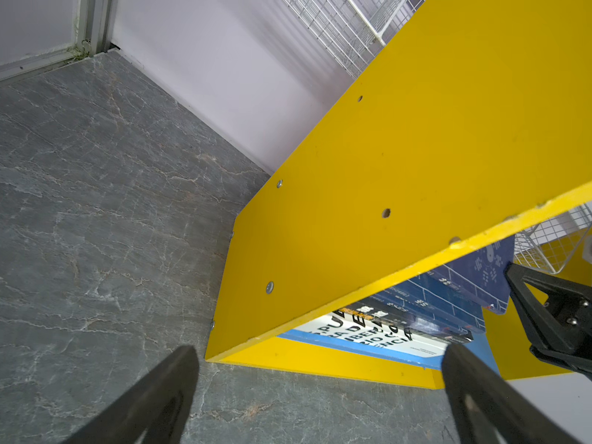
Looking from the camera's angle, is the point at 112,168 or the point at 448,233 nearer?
the point at 448,233

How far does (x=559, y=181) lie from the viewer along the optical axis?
8.2 cm

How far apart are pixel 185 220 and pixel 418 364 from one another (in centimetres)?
36.6

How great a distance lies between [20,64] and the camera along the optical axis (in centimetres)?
36.4

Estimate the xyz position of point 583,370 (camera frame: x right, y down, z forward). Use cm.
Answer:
(26.5, 12.9, 21.0)

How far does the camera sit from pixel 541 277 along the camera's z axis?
0.23 m

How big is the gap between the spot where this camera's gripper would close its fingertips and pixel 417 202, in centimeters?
9.0

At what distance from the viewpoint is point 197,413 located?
277mm

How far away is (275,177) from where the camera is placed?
0.34 meters

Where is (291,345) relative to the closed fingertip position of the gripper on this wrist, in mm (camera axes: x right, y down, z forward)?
(-12, 117, 270)

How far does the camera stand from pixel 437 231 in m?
0.11

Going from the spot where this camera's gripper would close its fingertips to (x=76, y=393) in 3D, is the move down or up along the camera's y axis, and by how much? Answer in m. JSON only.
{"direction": "down", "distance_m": 0.090}

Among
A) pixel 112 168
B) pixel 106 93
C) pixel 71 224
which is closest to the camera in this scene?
pixel 71 224

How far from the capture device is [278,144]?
517mm

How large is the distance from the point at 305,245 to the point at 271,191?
0.443ft

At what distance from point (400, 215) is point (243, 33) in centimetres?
41.1

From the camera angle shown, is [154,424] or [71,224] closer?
[154,424]

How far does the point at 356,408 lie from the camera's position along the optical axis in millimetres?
393

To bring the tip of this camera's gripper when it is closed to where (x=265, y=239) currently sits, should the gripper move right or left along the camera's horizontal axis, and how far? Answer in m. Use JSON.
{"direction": "left", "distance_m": 0.039}

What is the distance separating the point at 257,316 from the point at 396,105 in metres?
0.20

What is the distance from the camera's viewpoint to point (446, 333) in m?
0.24

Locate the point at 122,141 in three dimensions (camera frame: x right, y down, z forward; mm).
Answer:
(-241, -106, 367)

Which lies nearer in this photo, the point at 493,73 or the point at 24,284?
the point at 493,73

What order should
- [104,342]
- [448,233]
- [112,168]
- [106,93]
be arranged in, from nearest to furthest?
1. [448,233]
2. [104,342]
3. [112,168]
4. [106,93]

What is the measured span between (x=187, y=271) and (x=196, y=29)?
1.182ft

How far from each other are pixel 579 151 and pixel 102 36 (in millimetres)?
609

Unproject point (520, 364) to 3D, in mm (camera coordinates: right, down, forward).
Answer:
(405, 241, 420)
